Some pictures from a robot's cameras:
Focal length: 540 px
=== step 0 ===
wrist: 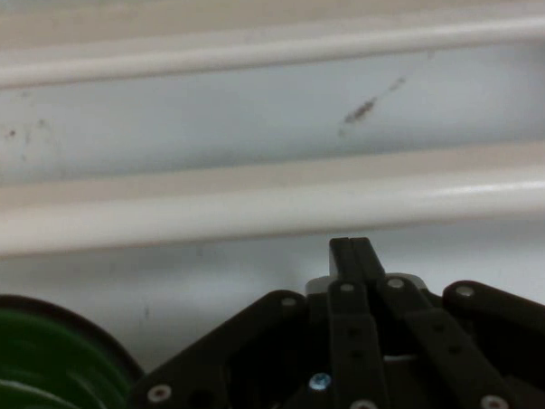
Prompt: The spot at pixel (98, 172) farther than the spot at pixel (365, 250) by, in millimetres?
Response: 119 millimetres.

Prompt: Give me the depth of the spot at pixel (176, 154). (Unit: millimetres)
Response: 295 millimetres.

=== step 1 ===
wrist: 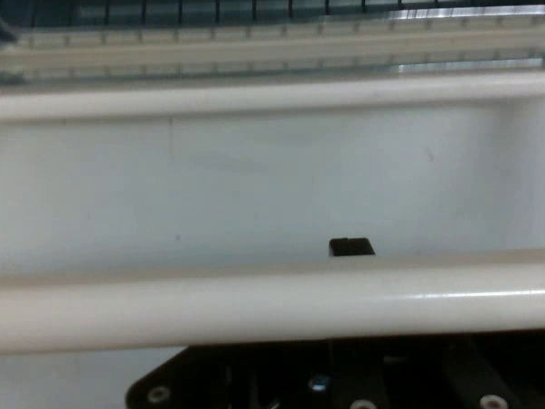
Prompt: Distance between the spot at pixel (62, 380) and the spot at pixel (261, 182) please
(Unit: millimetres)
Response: 168 millimetres.

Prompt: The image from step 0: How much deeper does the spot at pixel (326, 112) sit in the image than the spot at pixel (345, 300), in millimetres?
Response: 162 millimetres.

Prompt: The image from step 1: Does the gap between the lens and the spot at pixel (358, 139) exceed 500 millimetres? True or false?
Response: False.

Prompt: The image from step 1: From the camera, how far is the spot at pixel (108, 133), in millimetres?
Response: 381 millimetres.

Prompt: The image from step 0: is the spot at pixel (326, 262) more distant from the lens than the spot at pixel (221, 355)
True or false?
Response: True.

